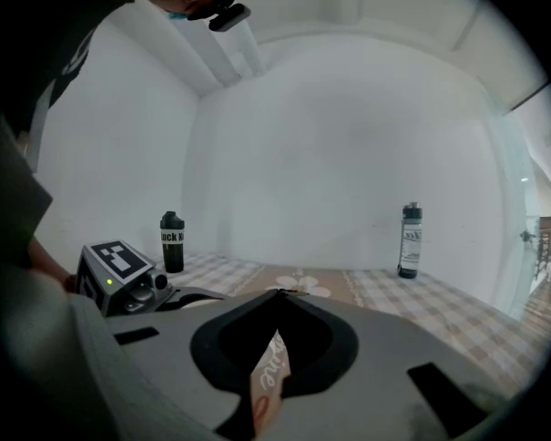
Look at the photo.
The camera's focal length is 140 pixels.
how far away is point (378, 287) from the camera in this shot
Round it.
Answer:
13 inches
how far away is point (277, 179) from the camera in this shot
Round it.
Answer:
23 inches
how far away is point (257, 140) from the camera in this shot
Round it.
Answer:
24 inches
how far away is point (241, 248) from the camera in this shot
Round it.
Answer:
25 inches
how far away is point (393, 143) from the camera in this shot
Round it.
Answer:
18 inches
